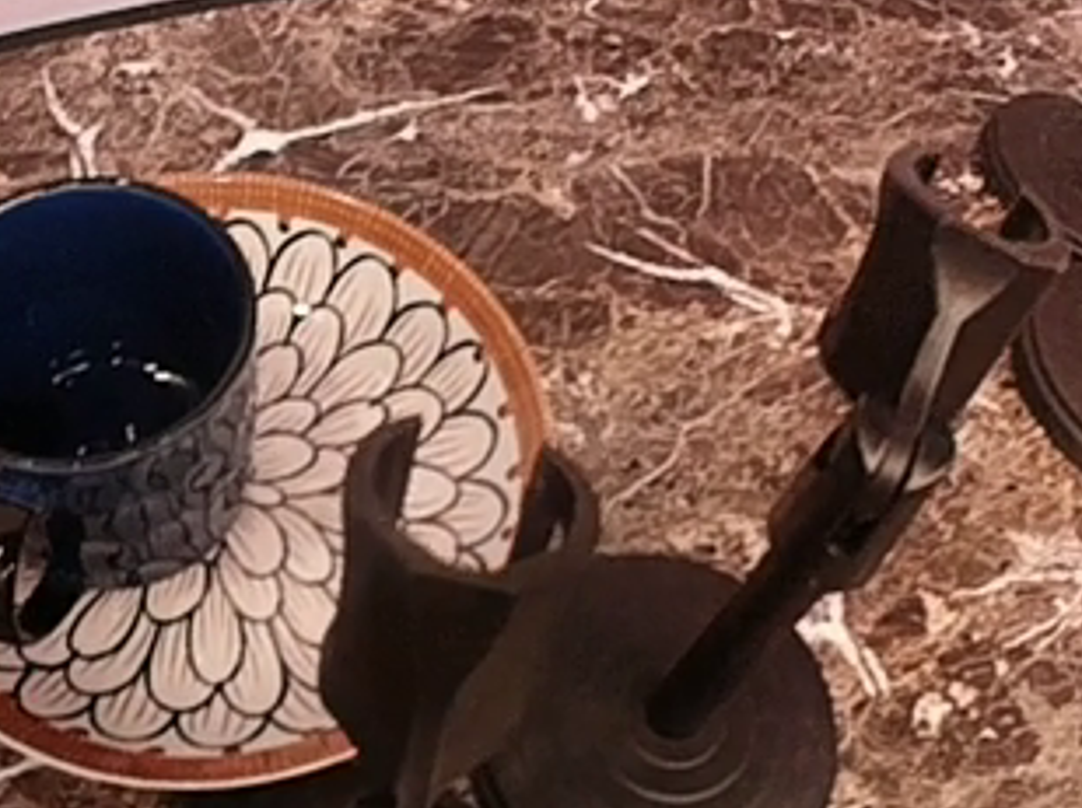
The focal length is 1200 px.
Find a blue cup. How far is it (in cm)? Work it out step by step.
Position in the image: (85, 313)
Endpoints: (53, 191), (137, 581)
Size in pixels = √((137 − 53)² + (581 − 191)²) = 399 px
Actual size ≈ 10.8 cm
Distance from the camera = focal length × actual size / size in pixels = 1200 × 10.8 / 399 = 32.5 cm
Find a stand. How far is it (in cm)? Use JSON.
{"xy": [667, 778], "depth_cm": 31.8}
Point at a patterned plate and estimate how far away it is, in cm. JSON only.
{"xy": [176, 680], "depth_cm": 33.1}
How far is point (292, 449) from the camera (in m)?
0.372
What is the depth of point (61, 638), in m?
0.333
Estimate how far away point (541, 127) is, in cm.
46.5
